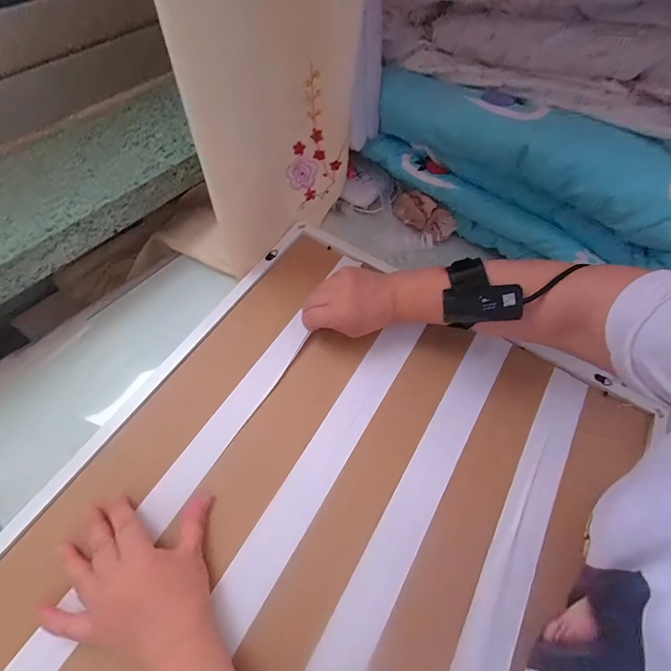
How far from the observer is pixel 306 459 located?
38.0cm

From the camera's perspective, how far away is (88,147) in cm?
41.4

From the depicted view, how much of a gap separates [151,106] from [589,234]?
0.582 metres

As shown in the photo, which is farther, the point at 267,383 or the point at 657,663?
the point at 267,383

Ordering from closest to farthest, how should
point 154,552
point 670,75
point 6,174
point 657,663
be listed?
1. point 657,663
2. point 154,552
3. point 670,75
4. point 6,174

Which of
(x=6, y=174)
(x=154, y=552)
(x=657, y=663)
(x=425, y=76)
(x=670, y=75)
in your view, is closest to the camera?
(x=657, y=663)

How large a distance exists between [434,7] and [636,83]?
0.259 metres

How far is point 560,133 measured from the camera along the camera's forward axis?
39.6 centimetres

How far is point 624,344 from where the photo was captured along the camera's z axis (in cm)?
27.4

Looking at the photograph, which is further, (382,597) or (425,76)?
(425,76)

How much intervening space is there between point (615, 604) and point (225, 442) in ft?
1.109

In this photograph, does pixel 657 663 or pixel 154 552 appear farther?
pixel 154 552

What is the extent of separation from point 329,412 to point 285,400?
53 mm

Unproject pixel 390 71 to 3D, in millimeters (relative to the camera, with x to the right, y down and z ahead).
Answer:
(74, -354, 462)

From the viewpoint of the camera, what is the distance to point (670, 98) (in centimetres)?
34.7

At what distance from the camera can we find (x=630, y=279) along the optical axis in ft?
0.959

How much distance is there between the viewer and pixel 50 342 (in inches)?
17.22

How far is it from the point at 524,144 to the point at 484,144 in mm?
46

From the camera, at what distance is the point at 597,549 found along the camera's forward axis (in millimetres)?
270

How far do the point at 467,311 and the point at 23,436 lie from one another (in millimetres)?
535

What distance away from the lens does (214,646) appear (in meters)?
0.265

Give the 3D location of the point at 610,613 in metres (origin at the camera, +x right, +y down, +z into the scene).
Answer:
(0.176, 0.178, 0.221)

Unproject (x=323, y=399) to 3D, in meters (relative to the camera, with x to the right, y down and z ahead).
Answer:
(-0.014, 0.075, 0.408)
